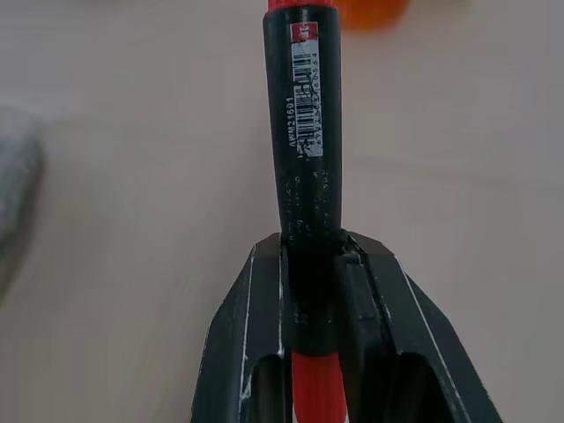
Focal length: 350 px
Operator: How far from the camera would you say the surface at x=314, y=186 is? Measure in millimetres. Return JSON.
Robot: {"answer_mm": 80}
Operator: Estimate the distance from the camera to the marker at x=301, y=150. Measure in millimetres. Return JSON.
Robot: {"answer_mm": 78}
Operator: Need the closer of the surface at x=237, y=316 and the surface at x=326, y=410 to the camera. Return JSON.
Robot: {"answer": "surface at x=237, y=316"}
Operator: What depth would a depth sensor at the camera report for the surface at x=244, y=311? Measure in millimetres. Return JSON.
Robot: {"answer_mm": 64}
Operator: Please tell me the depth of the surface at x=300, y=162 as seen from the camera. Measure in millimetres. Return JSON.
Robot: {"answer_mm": 79}
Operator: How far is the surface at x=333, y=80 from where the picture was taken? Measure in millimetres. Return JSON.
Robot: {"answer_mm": 76}
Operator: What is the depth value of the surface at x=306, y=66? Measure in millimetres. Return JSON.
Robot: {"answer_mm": 74}
